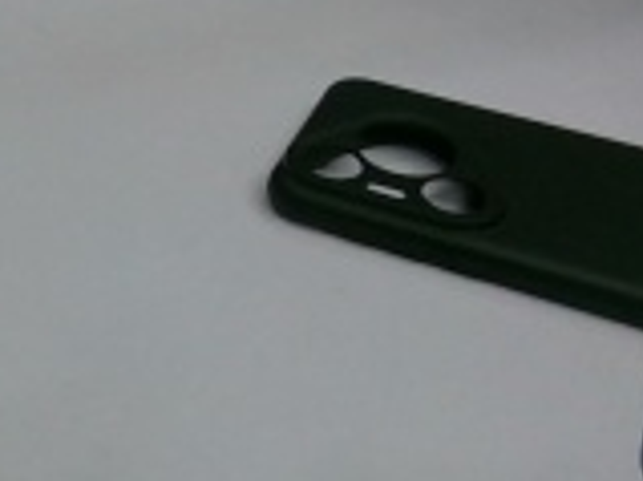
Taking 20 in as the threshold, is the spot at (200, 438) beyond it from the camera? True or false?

False.

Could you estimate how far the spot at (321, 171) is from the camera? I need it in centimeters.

Roughly 26.6 cm.

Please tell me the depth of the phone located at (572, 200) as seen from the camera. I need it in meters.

Roughly 0.270 m.

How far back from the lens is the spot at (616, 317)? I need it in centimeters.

Roughly 24.6 cm.

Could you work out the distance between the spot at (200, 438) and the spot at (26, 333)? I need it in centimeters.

Roughly 5.3 cm.

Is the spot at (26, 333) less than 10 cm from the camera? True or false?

False.

